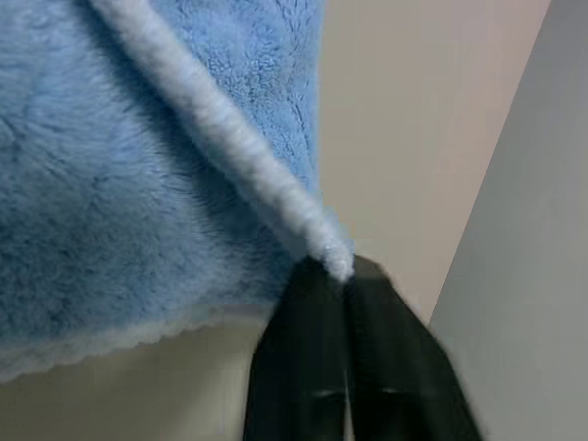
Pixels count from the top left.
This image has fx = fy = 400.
sensor-to-point (201, 138) distance (inches) ... 2.8
Distance (point (40, 345), point (101, 329)) (inches) ... 0.4
point (216, 208) observed depth (inches) ... 3.1
